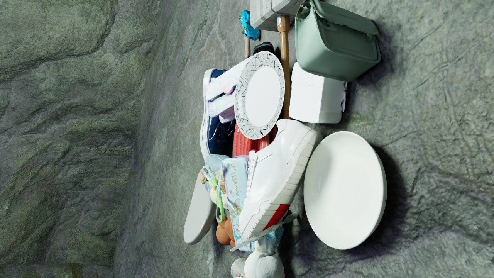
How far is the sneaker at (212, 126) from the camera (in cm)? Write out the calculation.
Edges: (220, 69), (215, 154)
True size across the view ≈ 24.3 cm
Size in the image = √((220 - 215)² + (154 - 69)²) = 85 px
Focal length ≈ 350 px
Depth = focal length × true size / size in the image = 350 × 24.3 / 85 = 100.1 cm
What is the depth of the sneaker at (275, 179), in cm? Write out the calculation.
Edges: (299, 121), (242, 240)
True size across the view ≈ 24.6 cm
Size in the image = √((299 - 242)² + (240 - 121)²) = 132 px
Depth = focal length × true size / size in the image = 350 × 24.6 / 132 = 65.2 cm
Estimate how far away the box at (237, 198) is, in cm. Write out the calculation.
Edges: (234, 157), (240, 250)
True size across the view ≈ 20.5 cm
Size in the image = √((240 - 234)² + (250 - 157)²) = 93 px
Depth = focal length × true size / size in the image = 350 × 20.5 / 93 = 77.2 cm
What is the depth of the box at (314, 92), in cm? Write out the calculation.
Edges: (297, 62), (297, 120)
True size across the view ≈ 10.4 cm
Size in the image = 120 - 62 = 58 px
Depth = focal length × true size / size in the image = 350 × 10.4 / 58 = 62.8 cm
